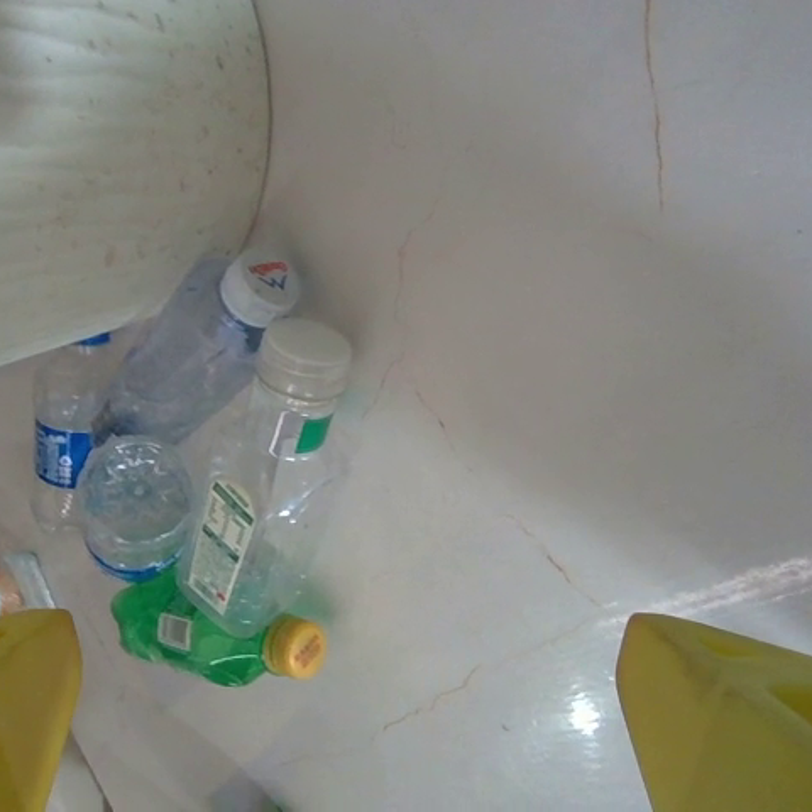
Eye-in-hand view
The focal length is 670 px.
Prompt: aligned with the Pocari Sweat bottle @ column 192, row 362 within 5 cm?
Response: No.

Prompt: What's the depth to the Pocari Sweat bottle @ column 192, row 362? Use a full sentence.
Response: In camera coordinates, the Pocari Sweat bottle @ column 192, row 362 has a depth of 31.7 cm.

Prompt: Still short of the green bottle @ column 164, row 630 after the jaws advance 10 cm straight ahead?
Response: Yes.

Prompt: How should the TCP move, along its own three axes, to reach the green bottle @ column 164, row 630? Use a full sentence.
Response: Using the gripper's own axes, the move from the fingertips to the green bottle @ column 164, row 630 is 10.6 cm left, 22.0 cm down and 21.8 cm forward.

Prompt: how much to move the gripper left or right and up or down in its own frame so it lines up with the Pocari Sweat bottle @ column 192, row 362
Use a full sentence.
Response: To line the gripper up with the Pocari Sweat bottle @ column 192, row 362 in its own frame, it should move 7.4 cm left and 5.2 cm down.

